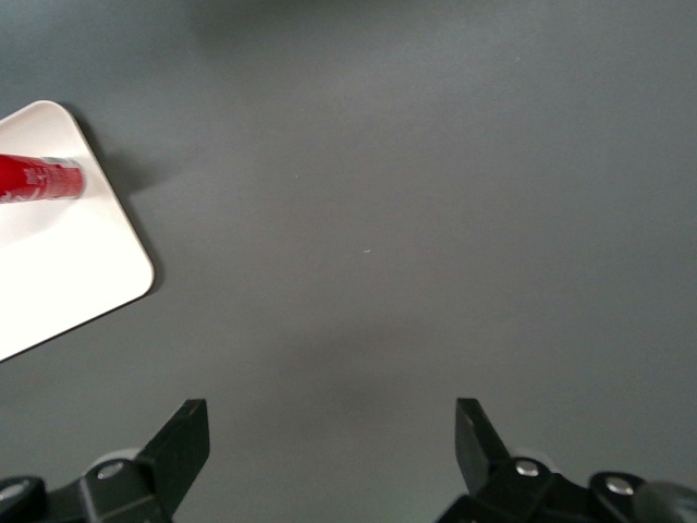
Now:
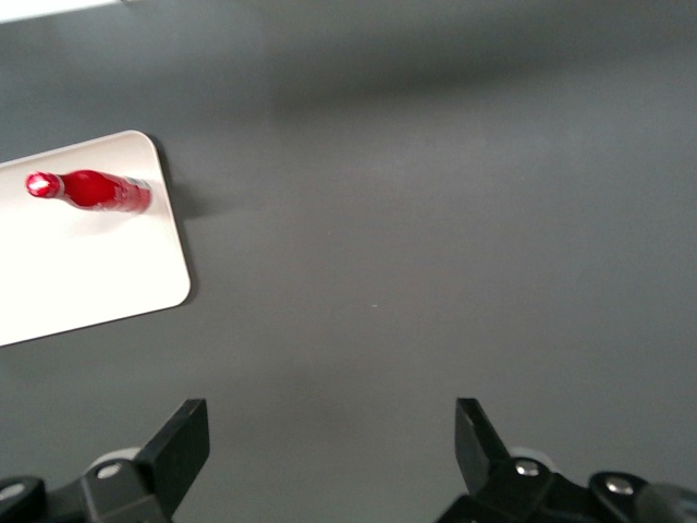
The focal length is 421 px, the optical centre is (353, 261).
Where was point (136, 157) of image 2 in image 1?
[54, 132]
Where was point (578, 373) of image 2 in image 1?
[623, 284]
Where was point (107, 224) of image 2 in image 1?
[44, 219]
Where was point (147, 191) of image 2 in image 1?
[76, 169]
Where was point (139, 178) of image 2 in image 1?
[64, 156]
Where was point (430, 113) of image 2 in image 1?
[389, 0]
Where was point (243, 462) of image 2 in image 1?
[258, 450]
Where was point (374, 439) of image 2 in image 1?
[396, 401]
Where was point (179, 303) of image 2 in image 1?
[146, 291]
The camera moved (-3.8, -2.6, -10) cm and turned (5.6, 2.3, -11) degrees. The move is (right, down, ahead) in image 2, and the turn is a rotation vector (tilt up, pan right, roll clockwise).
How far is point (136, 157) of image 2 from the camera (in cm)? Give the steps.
In image 1: (54, 132)
Lens distortion: small
Corrected for the turn = (54, 132) rotated by (-5.6, -2.3, 11) degrees = (64, 117)
Shift in x = 64 − 136 = -72 px
Pixels from centre = 64 − 353 = -289 px
Depth = (focal length × move right − pixels from centre × move ahead) / shift = (421 × (-3.8) − (-289) × (-10)) / (-72) = (-1599.8 − 2890) / (-72) = -4489.8 / (-72) = 62.4 cm
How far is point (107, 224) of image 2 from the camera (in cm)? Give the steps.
In image 1: (44, 219)
Lens distortion: small
Corrected for the turn = (44, 219) rotated by (-5.6, -2.3, 11) degrees = (31, 199)
Shift in x = 31 − 107 = -76 px
Pixels from centre = 31 − 353 = -322 px
Depth = (focal length × move right − pixels from centre × move ahead) / shift = (421 × (-3.8) − (-322) × (-10)) / (-76) = (-1599.8 − 3220) / (-76) = -4819.8 / (-76) = 63.4 cm
